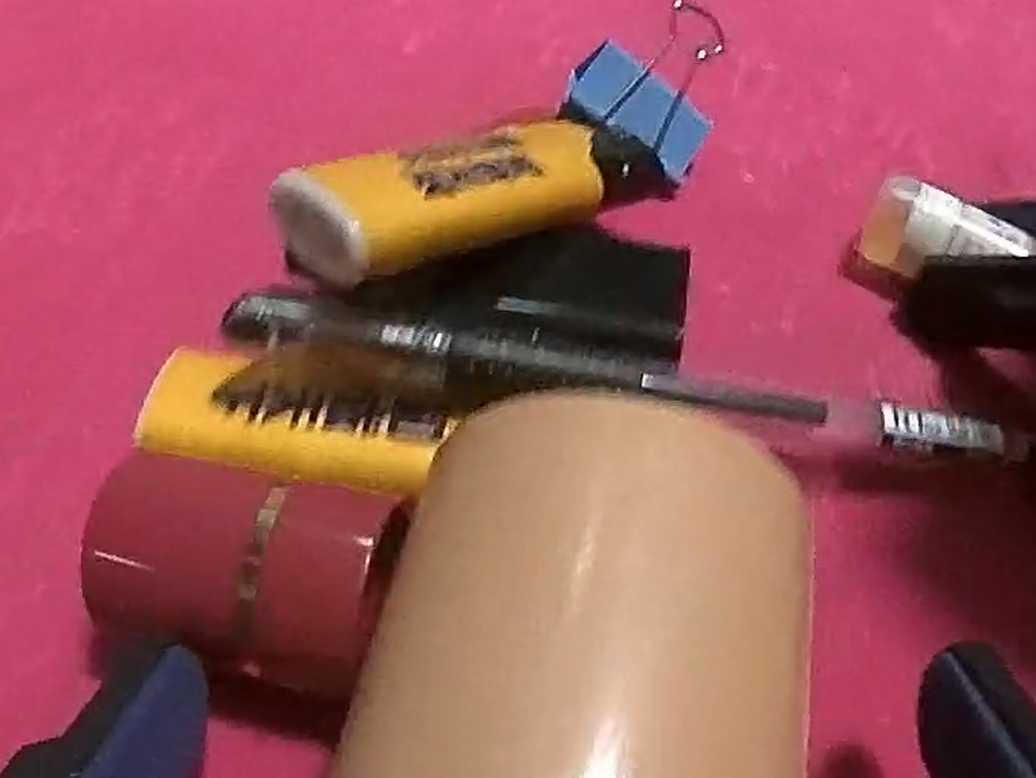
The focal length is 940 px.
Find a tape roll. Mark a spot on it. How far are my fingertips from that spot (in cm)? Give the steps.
Where the fingertips would meet: at (557, 650), depth ≈ 13.1 cm
Tape roll: at (584, 685), depth ≈ 8.2 cm
Forward = object depth - fingertip depth = 8.2 - 13.1 = -4.9 cm
Right of the fingertips ≈ 0.2 cm
Down from the fingertips ≈ -1.0 cm
Total distance = √(forward² + right² + down²) = √((-4.9)² + 0.2² + (-1.0)²) = 5.0 cm
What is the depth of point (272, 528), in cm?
11.3
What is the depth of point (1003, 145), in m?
0.235
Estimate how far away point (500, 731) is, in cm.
8.1
